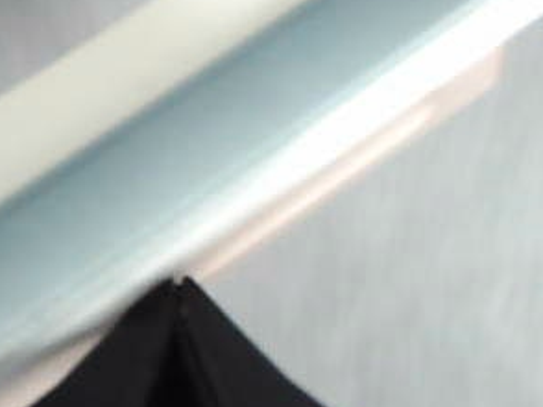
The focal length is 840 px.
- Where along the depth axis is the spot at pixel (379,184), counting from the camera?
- Roughly 286 mm.
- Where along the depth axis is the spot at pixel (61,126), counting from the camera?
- Roughly 129 mm.
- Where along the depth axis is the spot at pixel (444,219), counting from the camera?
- Roughly 294 mm.
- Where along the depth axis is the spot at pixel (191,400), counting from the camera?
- Roughly 106 mm.
